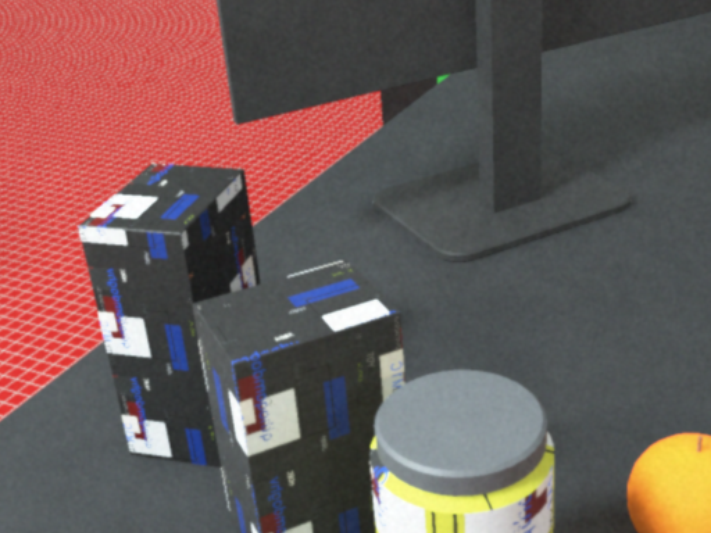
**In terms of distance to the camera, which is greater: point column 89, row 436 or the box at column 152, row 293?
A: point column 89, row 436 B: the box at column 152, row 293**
A

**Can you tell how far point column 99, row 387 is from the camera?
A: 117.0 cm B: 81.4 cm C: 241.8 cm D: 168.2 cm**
B

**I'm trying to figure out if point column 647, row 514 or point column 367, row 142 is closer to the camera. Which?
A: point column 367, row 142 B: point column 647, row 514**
B

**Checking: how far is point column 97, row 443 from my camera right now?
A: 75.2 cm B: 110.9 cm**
A

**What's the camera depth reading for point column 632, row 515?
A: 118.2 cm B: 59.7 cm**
B

